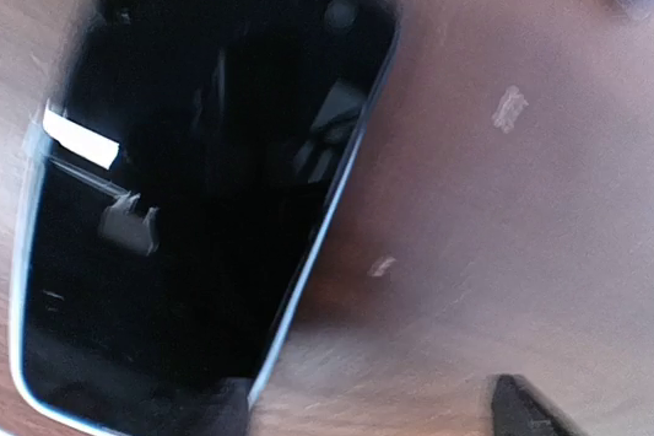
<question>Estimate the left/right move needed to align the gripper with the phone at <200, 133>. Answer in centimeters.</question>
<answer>4.3 left</answer>
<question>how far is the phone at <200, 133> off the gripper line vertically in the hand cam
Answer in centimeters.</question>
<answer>5.8 up</answer>
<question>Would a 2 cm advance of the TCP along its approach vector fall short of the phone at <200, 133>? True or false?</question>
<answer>true</answer>
